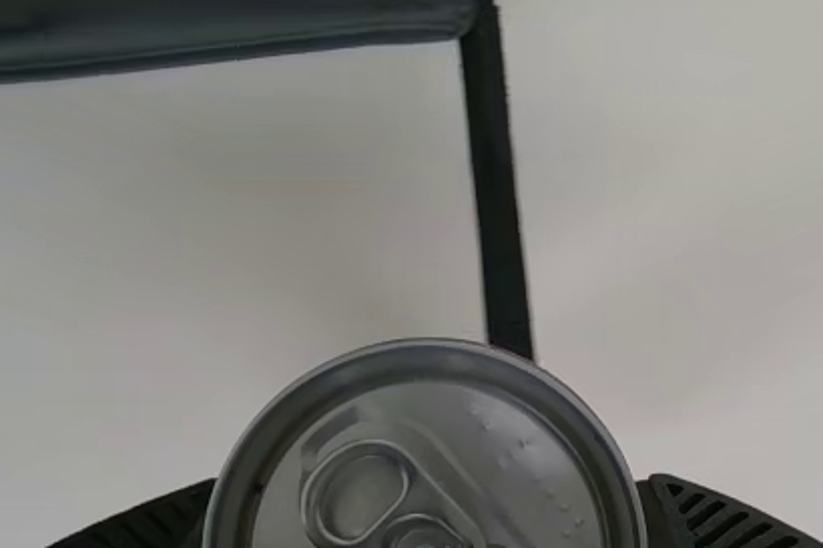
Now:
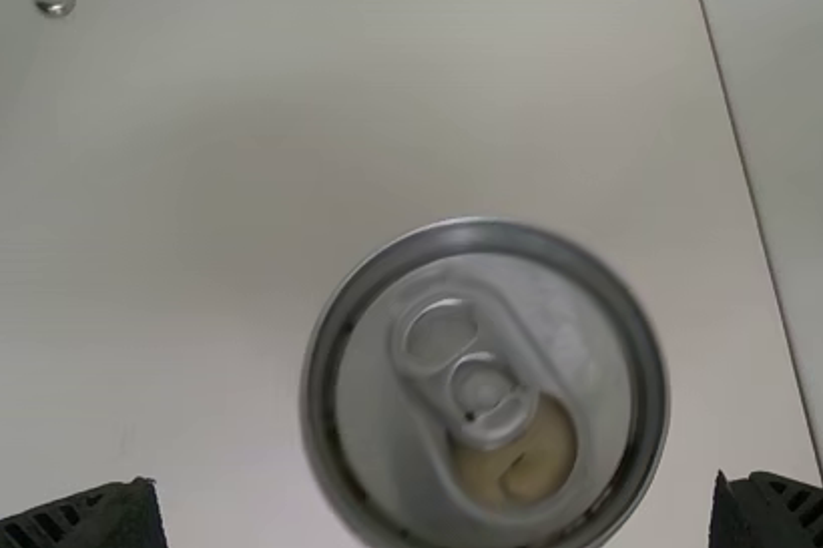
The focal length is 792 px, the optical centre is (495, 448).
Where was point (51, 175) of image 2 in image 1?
out of view
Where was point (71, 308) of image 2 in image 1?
[645, 30]
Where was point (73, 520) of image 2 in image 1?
on the gripper
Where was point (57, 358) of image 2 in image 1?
[632, 65]
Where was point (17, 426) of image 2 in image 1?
[599, 110]
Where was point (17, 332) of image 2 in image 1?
[604, 43]
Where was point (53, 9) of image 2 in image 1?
out of view
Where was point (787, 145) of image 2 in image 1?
out of view
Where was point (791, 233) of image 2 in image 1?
out of view
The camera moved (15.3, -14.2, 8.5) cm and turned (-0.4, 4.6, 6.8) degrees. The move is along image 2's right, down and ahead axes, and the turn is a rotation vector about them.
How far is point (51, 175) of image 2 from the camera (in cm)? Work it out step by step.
Match in image 1: out of view, so can't triangulate
Depth by eye ≈ 25.6 cm
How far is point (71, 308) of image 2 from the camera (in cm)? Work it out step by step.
Match in image 1: (645, 30)
Lens distortion: small
Corrected for the turn = (645, 30) rotated by (0.4, -4.6, -6.8) degrees = (530, 16)
Parallax in x = 530 - 71 = 459 px
Pixels from centre = 530 - 495 = 35 px
Depth = (focal length · move right - pixels from centre · move ahead) / parallax = (792 · 15.3 - 35 · 8.5) / 459 = (12117.6 - 297.5) / 459 = 11820.1 / 459 = 25.8 cm
